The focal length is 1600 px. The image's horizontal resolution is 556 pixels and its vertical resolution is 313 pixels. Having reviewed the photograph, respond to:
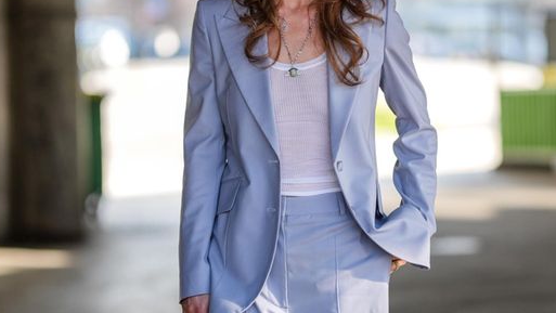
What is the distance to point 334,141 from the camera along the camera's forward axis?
3918mm

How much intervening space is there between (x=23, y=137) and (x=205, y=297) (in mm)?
10463

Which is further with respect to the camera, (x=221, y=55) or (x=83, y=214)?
(x=83, y=214)

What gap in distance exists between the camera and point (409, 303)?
33.5 ft

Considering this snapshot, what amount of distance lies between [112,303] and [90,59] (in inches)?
1316

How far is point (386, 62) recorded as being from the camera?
4077 millimetres

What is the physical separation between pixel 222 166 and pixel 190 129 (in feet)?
0.42

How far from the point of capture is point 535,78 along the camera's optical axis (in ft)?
125

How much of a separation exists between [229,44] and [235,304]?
648 millimetres

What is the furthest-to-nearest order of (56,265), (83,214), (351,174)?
1. (83,214)
2. (56,265)
3. (351,174)

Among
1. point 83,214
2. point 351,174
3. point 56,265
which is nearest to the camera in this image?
point 351,174

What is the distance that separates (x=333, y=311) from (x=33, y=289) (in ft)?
24.5

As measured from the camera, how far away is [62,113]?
1419cm

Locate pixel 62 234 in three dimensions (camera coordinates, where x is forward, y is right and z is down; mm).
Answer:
(14236, -1918, 694)

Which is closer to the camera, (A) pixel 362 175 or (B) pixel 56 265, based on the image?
(A) pixel 362 175

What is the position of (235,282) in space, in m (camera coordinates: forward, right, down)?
(3.91, -0.10, 0.31)

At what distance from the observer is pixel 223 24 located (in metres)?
4.01

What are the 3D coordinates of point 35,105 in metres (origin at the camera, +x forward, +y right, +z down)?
(14.15, -2.15, -0.45)

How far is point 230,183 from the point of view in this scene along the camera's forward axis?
13.1 ft

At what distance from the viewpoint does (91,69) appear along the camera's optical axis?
130ft

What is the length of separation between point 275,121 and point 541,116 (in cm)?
1763

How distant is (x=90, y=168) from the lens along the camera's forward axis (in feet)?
52.4

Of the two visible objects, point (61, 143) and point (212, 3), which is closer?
point (212, 3)
